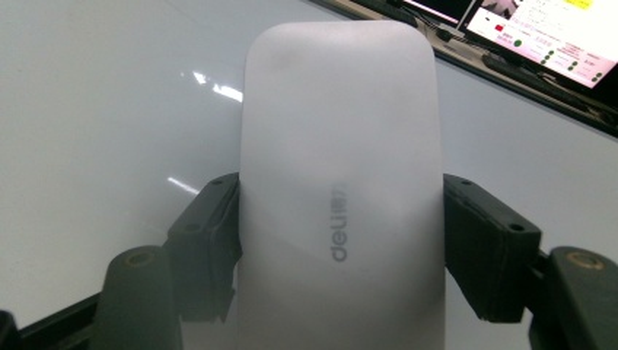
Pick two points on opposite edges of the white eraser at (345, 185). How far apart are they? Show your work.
True size ≈ 5.7 cm
Edges: (241, 185), (442, 185)
Size in the image = 442 - 241 = 201 px
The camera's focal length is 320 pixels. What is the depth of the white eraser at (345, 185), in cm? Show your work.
Distance = focal length * true size / size in the image = 320 * 5.7 / 201 = 9.1 cm
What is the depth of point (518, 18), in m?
1.253
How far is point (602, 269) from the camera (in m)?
0.060
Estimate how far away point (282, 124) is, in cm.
9.2
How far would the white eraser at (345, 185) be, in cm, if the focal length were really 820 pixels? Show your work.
Distance = focal length * true size / size in the image = 820 * 5.7 / 201 = 23.3 cm
